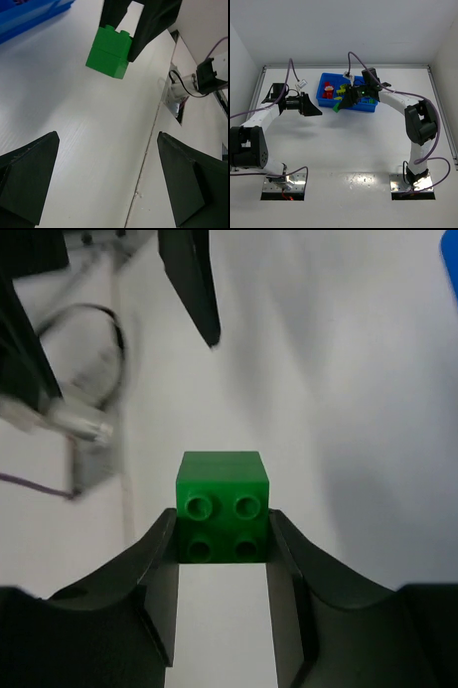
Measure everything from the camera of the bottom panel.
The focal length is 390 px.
Please tell me the depth of the green brick at column 222, row 482 as seen from the camera. I need it in m. Roughly is fine.
Answer:
Approximately 0.13 m
Please tell me the depth of the point at column 223, row 250 as seen from the camera. I need it in m. Roughly is fine.
Answer:
Approximately 0.46 m
Please tell me the depth of the point at column 358, row 333 as seen from the camera. I need it in m. Roughly is fine.
Answer:
Approximately 0.32 m
Please tell me the depth of the point at column 11, row 552 as seen from the camera. I need it in m. Roughly is fine.
Answer:
Approximately 0.65 m
Please tell me the depth of the point at column 193, row 525 as seen from the camera. I need it in m. Roughly is fine.
Answer:
Approximately 0.13 m
Please tell me the depth of the point at column 102, row 376 as seen from the camera. I need it in m. Roughly is fine.
Answer:
Approximately 0.56 m
closest to cam between the point at column 49, row 437 and the point at column 179, row 551?
Answer:
The point at column 179, row 551
